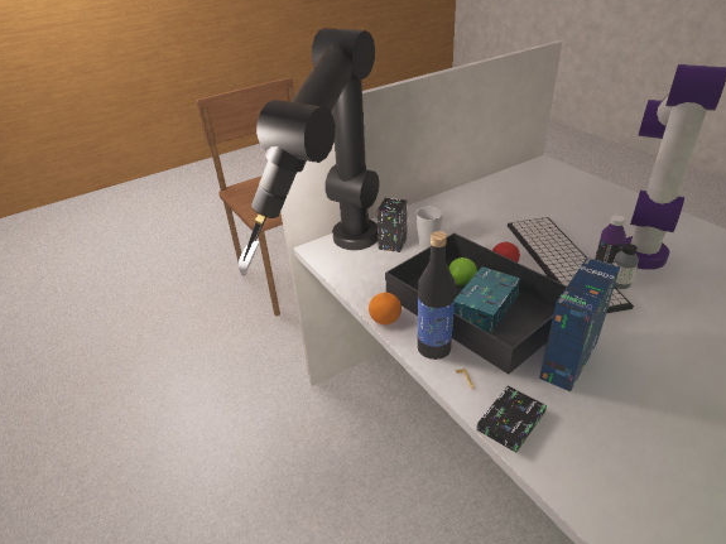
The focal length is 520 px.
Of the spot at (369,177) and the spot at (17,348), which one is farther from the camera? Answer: The spot at (17,348), I'd say.
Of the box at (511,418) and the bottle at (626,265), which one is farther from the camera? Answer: The bottle, I'd say.
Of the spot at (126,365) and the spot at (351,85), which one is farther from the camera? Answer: The spot at (126,365), I'd say.
